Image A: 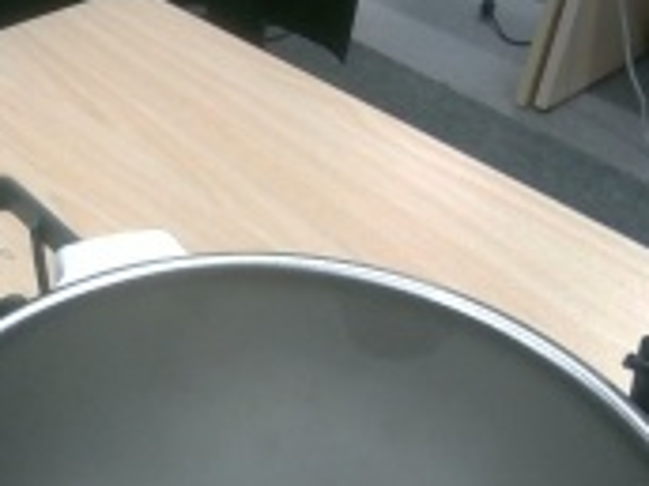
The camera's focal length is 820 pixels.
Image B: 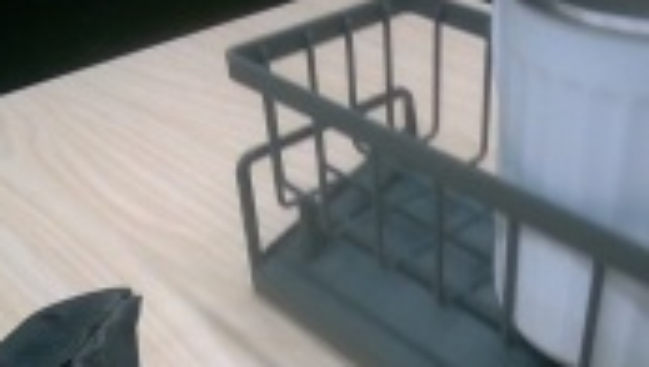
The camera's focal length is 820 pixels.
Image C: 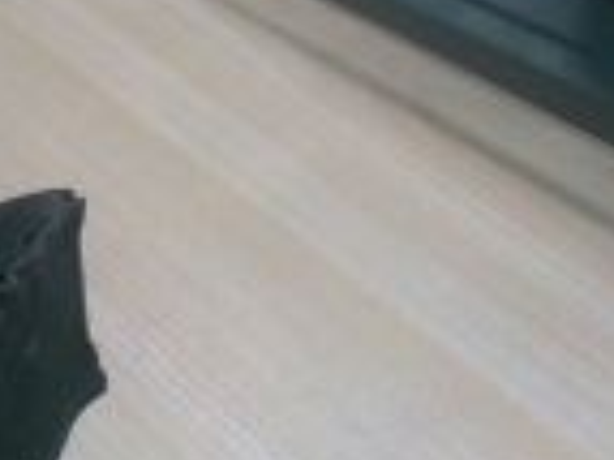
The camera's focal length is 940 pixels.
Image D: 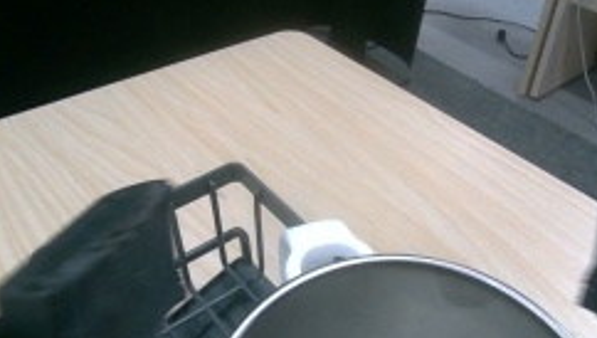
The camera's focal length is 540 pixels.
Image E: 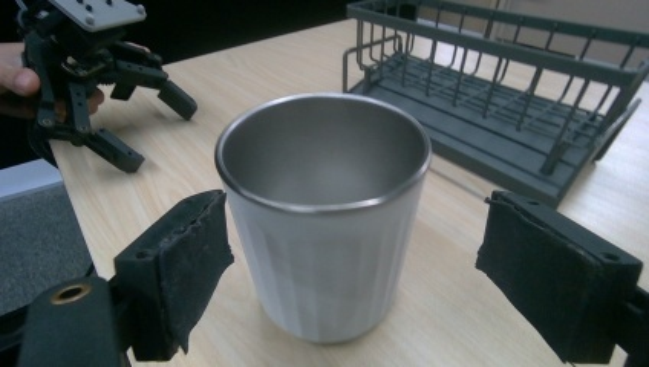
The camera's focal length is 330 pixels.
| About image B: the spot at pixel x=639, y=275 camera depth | 0.18 m |
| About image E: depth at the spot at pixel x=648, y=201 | 0.25 m |
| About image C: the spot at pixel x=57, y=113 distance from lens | 0.28 m |
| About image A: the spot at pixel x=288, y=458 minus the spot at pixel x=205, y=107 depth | -0.33 m |
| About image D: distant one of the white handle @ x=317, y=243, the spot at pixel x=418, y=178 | the spot at pixel x=418, y=178 |
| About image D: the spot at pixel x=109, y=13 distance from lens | 0.94 m |
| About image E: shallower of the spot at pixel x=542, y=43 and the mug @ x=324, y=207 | the mug @ x=324, y=207 |
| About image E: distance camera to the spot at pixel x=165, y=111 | 0.38 m |
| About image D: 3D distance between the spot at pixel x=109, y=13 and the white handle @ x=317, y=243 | 0.89 m |
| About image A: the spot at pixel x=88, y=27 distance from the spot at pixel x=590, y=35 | 1.38 m |
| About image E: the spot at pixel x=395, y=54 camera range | 0.38 m |
